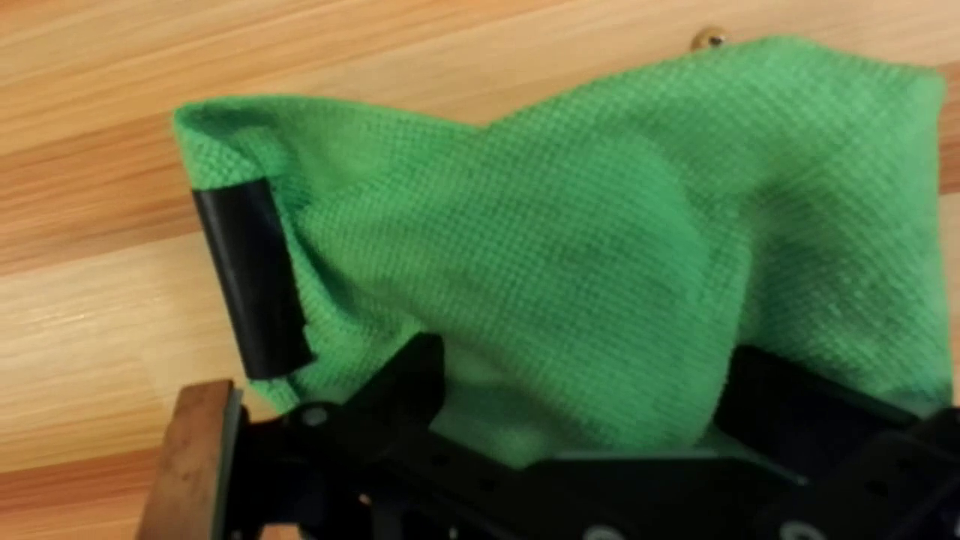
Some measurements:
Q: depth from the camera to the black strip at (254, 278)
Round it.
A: 14 cm
